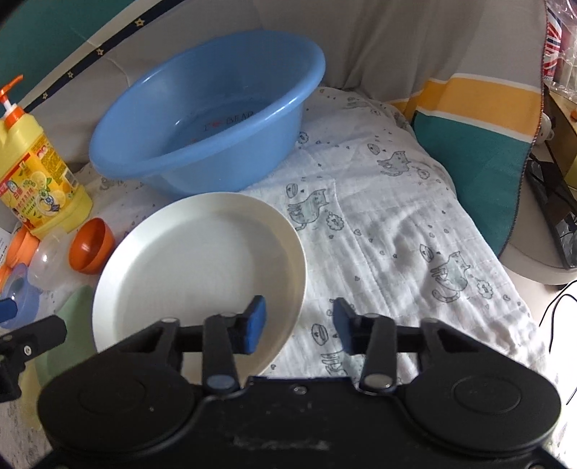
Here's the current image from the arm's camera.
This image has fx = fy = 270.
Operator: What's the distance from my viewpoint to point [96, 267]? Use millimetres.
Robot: 219 millimetres
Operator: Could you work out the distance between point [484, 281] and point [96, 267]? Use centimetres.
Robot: 35.5 centimetres
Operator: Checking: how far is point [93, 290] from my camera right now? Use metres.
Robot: 0.217 metres
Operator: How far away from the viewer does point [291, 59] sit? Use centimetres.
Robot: 25.3 centimetres
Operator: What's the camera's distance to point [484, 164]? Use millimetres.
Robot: 231 millimetres
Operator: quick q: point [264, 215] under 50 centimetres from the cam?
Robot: Yes
